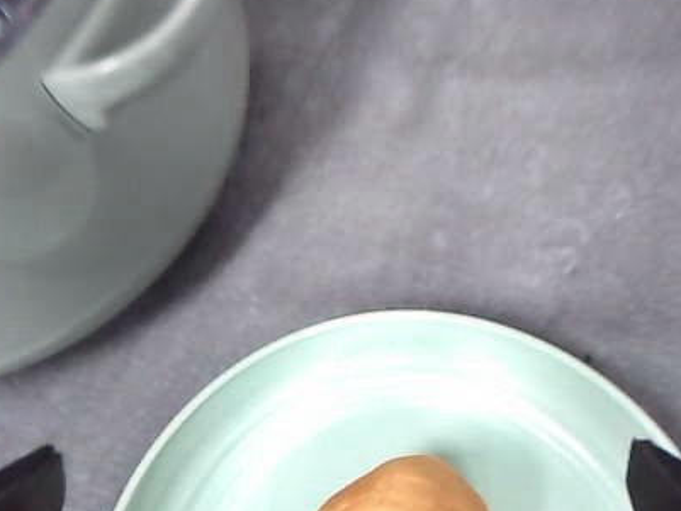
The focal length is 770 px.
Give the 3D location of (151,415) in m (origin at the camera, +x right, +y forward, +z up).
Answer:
(-0.074, 0.300, -0.063)

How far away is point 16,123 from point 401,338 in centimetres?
14.0

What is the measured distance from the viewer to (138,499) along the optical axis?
258 mm

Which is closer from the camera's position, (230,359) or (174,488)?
(174,488)

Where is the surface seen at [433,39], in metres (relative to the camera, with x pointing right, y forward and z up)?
(0.042, 0.347, 0.096)

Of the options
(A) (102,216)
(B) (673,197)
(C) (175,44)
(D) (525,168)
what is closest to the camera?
(C) (175,44)

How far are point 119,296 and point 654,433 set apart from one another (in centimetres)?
19.0

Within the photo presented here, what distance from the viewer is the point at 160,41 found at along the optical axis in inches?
8.31

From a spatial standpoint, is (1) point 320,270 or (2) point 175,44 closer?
(2) point 175,44

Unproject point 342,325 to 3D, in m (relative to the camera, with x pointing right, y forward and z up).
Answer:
(0.001, 0.268, -0.024)

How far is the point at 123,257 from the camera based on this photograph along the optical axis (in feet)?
0.903

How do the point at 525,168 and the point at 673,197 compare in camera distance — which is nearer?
the point at 673,197

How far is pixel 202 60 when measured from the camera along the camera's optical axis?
271 mm

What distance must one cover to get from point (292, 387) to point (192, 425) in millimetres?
37

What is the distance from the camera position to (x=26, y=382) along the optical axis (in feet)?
1.047

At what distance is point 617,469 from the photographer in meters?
0.114

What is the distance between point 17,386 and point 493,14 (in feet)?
0.852

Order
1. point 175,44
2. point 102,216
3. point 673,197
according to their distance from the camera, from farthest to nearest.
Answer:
point 673,197
point 102,216
point 175,44

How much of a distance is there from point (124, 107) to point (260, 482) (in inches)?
5.34

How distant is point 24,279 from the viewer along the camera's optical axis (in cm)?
25.3

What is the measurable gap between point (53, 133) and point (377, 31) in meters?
0.178

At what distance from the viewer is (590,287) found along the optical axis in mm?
281

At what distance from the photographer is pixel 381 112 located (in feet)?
1.105
